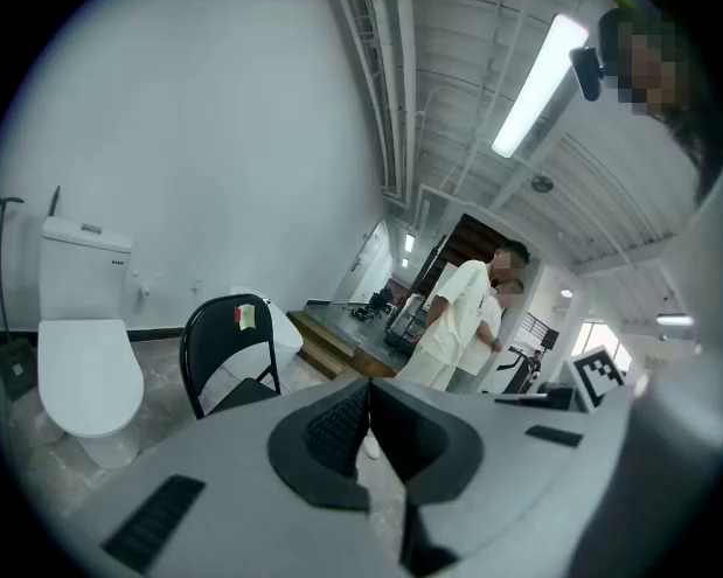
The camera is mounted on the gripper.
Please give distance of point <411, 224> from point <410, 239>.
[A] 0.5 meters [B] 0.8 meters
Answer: B
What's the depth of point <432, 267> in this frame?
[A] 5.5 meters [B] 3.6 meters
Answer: B
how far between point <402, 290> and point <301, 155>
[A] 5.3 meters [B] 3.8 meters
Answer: A
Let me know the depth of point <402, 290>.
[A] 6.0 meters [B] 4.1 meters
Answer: A
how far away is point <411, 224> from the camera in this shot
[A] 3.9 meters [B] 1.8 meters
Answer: A
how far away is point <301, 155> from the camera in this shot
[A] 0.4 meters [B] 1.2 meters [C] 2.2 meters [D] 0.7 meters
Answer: B
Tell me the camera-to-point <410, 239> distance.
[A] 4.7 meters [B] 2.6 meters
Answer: A
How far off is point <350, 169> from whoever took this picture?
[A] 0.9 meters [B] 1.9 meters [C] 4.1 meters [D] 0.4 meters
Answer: B
